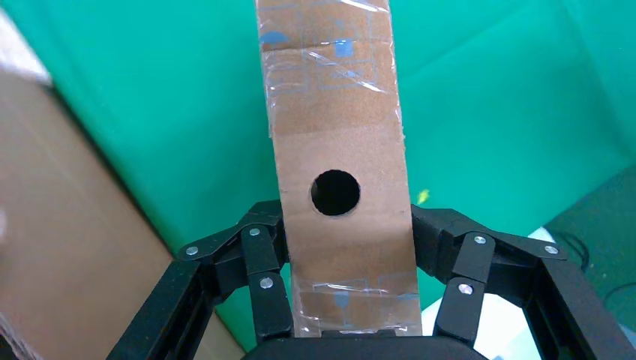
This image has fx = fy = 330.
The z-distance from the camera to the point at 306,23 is 13.0 centimeters.
